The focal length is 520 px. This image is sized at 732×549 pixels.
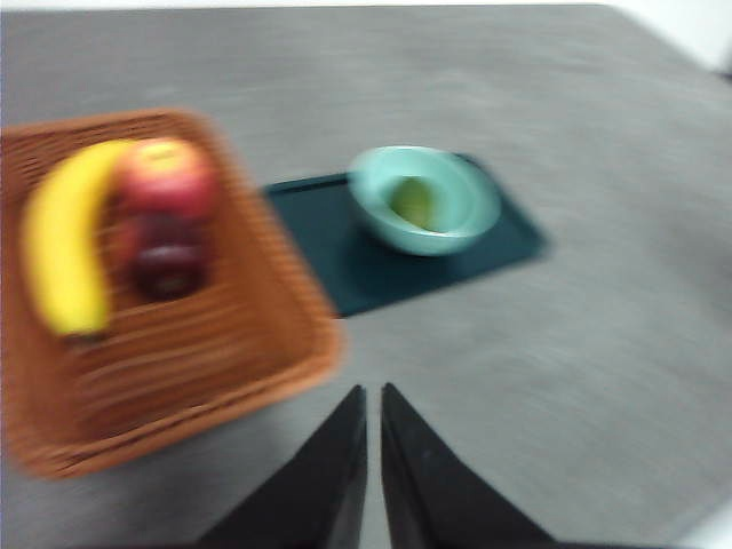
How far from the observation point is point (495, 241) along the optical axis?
525 mm

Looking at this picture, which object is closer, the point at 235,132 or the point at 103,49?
the point at 235,132

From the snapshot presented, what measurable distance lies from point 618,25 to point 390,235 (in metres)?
0.821

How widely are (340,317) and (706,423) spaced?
0.317 m

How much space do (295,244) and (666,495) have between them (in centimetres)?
35.5

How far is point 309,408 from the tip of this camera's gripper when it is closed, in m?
0.263

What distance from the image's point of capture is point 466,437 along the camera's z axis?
383 mm

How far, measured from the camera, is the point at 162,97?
22.43 inches

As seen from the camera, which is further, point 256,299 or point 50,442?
point 256,299

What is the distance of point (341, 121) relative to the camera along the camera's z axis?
24.01 inches

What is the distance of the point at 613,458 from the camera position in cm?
39.7

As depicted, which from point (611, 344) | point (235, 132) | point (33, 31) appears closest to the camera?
point (611, 344)

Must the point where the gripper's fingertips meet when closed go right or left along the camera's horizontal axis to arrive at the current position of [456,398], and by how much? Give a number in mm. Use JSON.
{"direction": "right", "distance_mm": 63}

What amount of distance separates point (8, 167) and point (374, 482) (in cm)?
37.0

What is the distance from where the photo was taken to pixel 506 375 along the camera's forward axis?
425 millimetres

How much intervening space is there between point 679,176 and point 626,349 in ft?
1.093

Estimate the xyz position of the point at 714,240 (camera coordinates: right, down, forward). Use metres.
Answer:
(0.392, -0.040, 0.603)

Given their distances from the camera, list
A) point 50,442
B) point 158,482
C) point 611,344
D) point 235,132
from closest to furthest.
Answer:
point 50,442
point 158,482
point 611,344
point 235,132

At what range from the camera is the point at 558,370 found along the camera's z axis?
43.9 cm

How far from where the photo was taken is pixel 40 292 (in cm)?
34.7

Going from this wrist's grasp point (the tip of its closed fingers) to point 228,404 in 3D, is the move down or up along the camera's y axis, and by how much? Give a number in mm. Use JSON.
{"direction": "down", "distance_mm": 48}

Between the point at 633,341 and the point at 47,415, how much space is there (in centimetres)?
46.3

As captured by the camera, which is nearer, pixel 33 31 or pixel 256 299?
pixel 256 299

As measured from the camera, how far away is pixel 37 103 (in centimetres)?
52.2

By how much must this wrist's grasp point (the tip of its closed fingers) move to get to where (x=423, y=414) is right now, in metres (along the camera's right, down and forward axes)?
(0.036, 0.075, 0.265)

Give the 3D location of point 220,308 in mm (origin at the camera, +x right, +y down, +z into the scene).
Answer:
(-120, 26, 405)

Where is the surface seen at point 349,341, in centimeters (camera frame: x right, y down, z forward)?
(-2.0, 5.3, 41.7)
